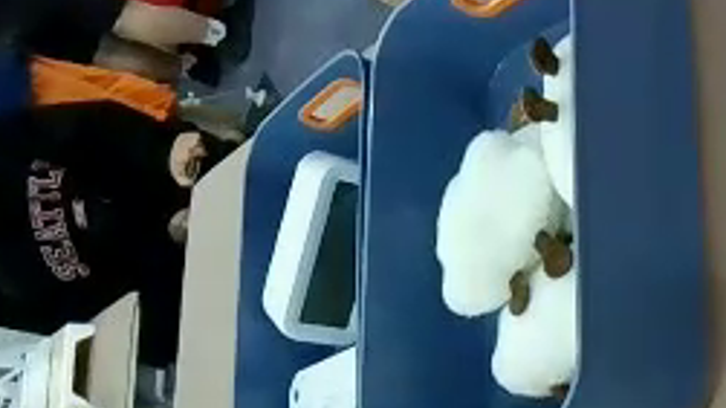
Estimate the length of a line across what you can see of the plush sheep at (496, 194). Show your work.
Real span: about 8.8 cm
Endpoints: (488, 131), (510, 297)
Apparent span = sqrt((510 - 488)^2 + (297 - 131)^2) = 167 px
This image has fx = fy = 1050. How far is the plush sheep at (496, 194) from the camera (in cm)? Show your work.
Distance from the camera = focal length * real span / apparent span = 1050 * 8.8 / 167 = 55.3 cm
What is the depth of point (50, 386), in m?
2.220
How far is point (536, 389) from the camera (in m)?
0.553
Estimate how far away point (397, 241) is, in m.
0.634
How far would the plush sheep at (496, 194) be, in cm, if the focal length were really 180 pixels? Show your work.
Distance from the camera = focal length * real span / apparent span = 180 * 8.8 / 167 = 9.5 cm
